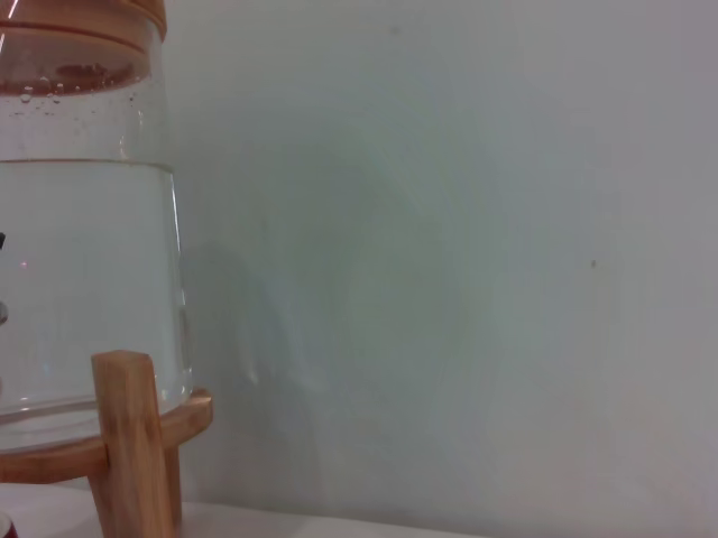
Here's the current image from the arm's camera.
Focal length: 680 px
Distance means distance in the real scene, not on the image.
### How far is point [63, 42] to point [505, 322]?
Roughly 11.0 inches

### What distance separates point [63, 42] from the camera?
Roughly 12.7 inches

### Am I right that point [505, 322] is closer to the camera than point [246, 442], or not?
Yes

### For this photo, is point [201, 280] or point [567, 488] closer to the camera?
Point [567, 488]

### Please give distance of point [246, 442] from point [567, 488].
Roughly 9.0 inches

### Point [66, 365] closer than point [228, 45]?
Yes

